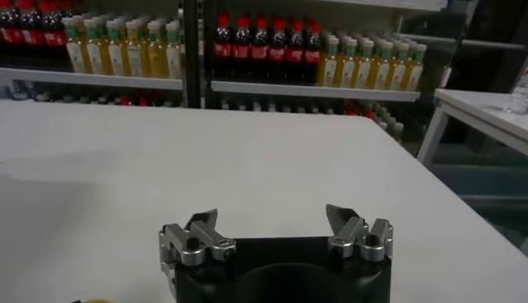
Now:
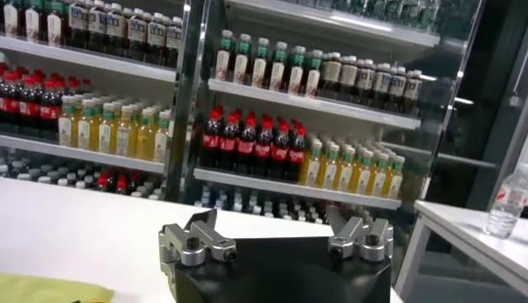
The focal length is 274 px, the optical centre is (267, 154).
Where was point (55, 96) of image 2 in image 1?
[55, 20]
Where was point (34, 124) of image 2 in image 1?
[44, 54]
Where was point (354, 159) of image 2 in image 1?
[372, 53]
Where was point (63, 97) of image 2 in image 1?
[63, 20]
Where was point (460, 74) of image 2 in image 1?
out of view
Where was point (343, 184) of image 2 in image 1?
[361, 81]
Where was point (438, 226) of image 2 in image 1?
[458, 112]
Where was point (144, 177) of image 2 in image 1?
[163, 96]
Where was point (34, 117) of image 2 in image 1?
[41, 45]
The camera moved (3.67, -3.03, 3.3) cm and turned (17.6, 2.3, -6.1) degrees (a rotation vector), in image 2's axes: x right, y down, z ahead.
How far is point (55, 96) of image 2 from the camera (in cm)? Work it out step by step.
Match in image 1: (55, 20)
Lens distortion: small
Without the rotation = (55, 20) rotated by (-17.6, -2.3, 6.1) degrees = (71, 91)
Parallax in x = 71 - 55 = 16 px
Pixels from centre = 71 - 267 = -196 px
Depth = (focal length · move right - pixels from centre · move ahead) / parallax = (274 · 3.67 - (-196) · 3.3) / 16 = (1005.58 - (-646.8)) / 16 = 1652.38 / 16 = 103.3 cm
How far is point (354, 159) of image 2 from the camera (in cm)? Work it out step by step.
Match in image 1: (372, 53)
Lens distortion: small
Without the rotation = (372, 53) rotated by (-17.6, -2.3, 6.1) degrees = (359, 152)
Parallax in y = 152 - 159 = -7 px, too small to triangulate
Depth ≈ 116.2 cm
